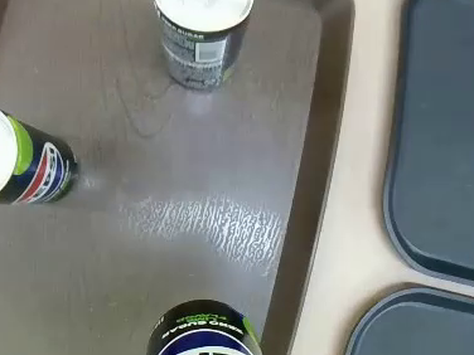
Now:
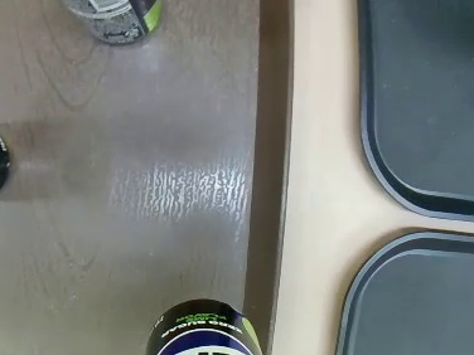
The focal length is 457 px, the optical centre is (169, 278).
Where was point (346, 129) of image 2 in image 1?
[370, 192]
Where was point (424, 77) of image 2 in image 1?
[440, 157]
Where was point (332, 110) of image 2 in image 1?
[361, 174]
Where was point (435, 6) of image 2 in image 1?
[459, 97]
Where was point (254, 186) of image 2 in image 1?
[288, 229]
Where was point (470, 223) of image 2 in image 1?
[461, 285]
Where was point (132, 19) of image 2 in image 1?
[217, 72]
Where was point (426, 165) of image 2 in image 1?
[431, 231]
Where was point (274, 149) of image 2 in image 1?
[310, 201]
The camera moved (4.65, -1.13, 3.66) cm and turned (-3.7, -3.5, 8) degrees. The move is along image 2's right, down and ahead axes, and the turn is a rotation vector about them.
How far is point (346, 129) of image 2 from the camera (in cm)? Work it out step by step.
In image 1: (370, 192)
Lens distortion: too large to triangulate
Depth ~ 27.2 cm
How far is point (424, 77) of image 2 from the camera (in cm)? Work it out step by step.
In image 1: (440, 157)
Lens distortion: too large to triangulate
Depth ~ 25.6 cm
